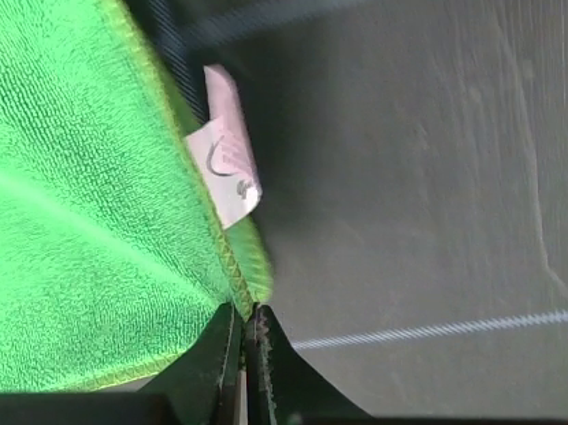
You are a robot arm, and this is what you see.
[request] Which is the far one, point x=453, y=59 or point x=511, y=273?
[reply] point x=511, y=273
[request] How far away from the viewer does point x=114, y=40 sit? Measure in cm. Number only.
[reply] 13.9
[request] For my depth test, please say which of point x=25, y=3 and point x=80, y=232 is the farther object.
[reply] point x=80, y=232
